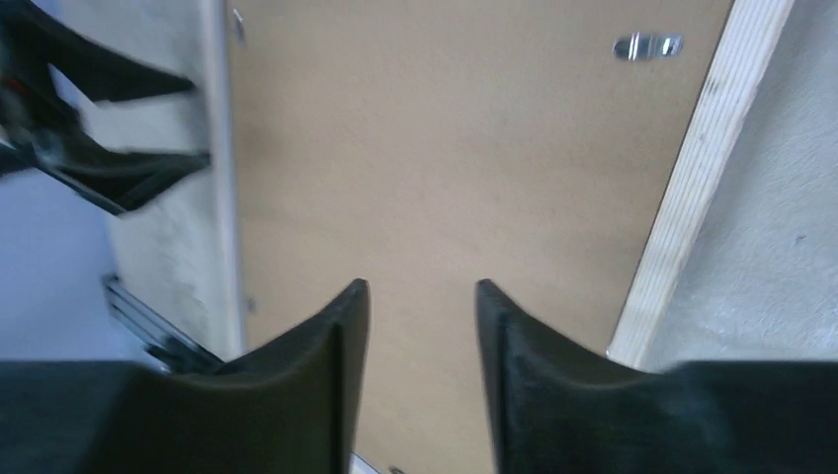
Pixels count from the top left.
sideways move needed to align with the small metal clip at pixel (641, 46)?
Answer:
Approximately 87 mm to the right.
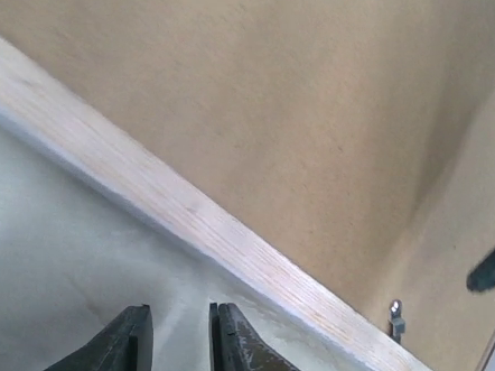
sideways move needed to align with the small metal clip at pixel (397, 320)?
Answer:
Approximately 92 mm to the right.
